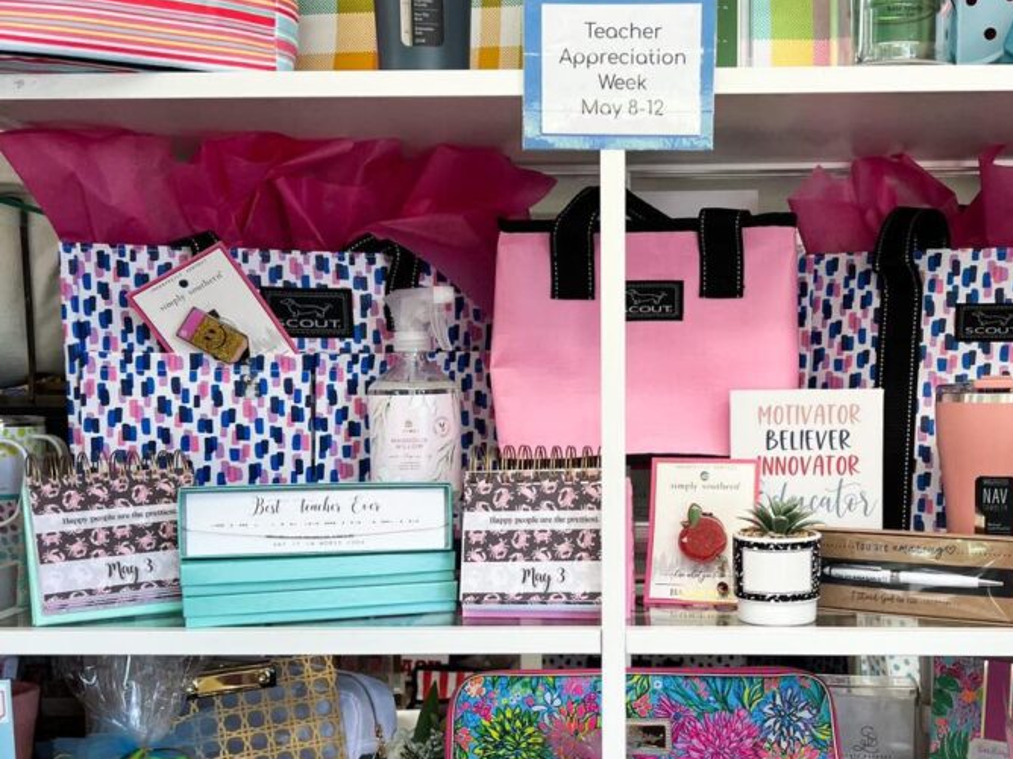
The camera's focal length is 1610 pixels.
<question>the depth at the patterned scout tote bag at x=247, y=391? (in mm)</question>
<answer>1312 mm</answer>
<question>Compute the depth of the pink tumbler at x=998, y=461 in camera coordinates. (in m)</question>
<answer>1.218 m</answer>
